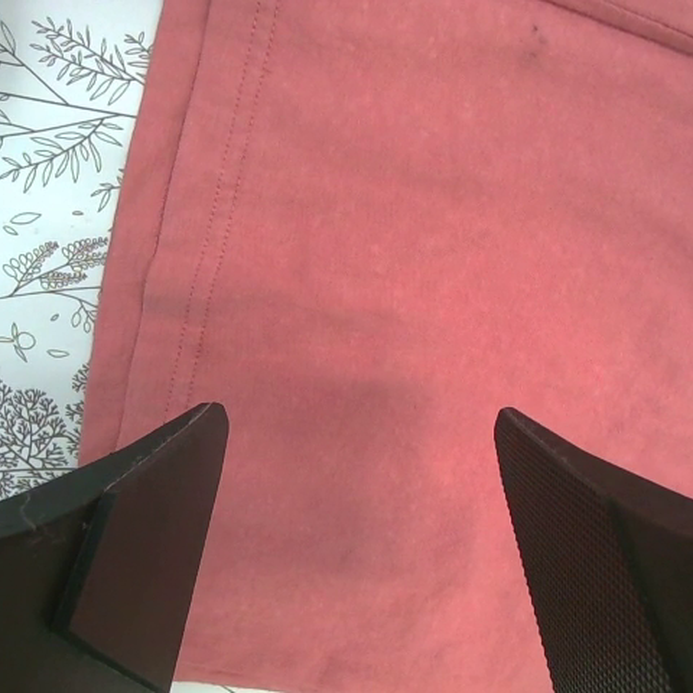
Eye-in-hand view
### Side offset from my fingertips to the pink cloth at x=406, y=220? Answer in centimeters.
right: 1.6 cm

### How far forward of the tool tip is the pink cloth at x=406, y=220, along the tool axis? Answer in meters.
0.077 m

